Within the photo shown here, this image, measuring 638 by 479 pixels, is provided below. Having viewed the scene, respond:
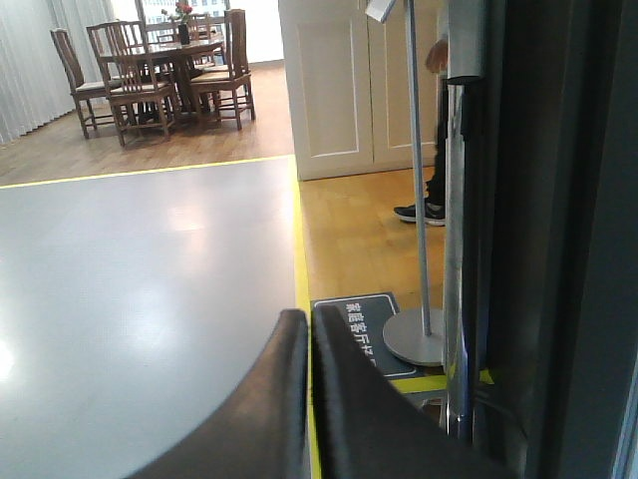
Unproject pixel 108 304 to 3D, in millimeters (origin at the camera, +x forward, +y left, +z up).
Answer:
(2055, 818, -351)

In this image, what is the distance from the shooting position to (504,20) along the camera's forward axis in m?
0.939

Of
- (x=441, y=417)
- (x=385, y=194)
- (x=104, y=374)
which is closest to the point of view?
(x=441, y=417)

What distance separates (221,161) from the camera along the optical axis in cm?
358.0

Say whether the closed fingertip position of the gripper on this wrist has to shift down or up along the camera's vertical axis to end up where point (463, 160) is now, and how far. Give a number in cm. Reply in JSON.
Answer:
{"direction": "up", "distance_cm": 13.9}

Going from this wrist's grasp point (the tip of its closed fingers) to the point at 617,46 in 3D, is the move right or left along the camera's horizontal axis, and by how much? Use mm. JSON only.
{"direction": "right", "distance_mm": 162}

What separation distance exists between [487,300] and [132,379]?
1144 millimetres

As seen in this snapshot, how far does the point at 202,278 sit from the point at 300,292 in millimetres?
472

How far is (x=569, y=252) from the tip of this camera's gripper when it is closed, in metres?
0.272

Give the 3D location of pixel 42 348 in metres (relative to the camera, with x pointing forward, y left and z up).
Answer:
(1.851, 0.980, -0.479)

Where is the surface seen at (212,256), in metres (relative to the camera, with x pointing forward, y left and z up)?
(2.291, 0.431, -0.172)

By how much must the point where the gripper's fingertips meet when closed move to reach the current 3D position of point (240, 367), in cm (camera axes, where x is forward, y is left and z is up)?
(148.1, 21.0, -44.9)

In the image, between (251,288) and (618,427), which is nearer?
(618,427)

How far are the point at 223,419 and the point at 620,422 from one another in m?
0.365

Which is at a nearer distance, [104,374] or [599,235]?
[599,235]

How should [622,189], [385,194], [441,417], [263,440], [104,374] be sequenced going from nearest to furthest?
1. [263,440]
2. [622,189]
3. [441,417]
4. [104,374]
5. [385,194]

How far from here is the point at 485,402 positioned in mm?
1201

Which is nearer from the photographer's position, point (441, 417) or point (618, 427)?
point (618, 427)

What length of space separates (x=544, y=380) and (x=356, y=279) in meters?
1.569

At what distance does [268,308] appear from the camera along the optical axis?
1864 mm

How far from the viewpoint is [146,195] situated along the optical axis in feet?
10.357

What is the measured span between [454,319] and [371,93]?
6.539 feet

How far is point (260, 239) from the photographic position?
236.9 cm

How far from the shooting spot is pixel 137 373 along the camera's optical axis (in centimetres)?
164.7

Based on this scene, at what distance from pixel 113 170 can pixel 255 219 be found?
1726 millimetres

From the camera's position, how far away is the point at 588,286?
0.309m

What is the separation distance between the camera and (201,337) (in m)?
1.766
